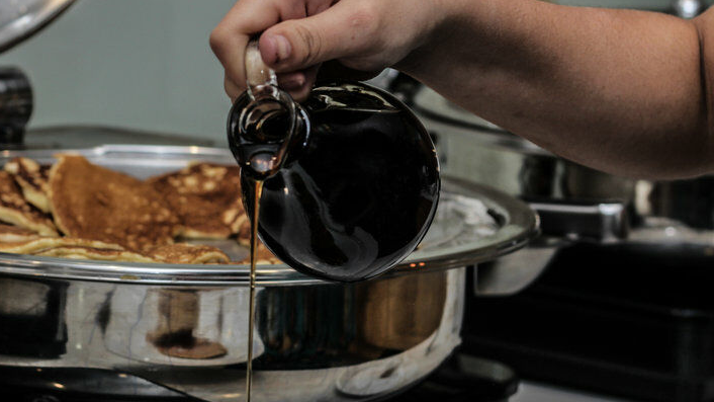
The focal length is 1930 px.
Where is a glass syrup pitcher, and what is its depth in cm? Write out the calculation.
Location: (334, 173)
Endpoints: (245, 90), (413, 248)
Size in pixels = sqrt((413 - 245)^2 + (248 - 90)^2) = 231 px
Actual size ≈ 11.2 cm
Depth = focal length * actual size / size in pixels = 1930 * 11.2 / 231 = 93.6 cm
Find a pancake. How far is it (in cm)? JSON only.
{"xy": [39, 244], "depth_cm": 118.4}
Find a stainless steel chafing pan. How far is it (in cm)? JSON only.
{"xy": [150, 301], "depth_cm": 105.1}
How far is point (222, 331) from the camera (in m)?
1.058
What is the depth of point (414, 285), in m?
1.111
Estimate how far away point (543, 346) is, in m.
1.489
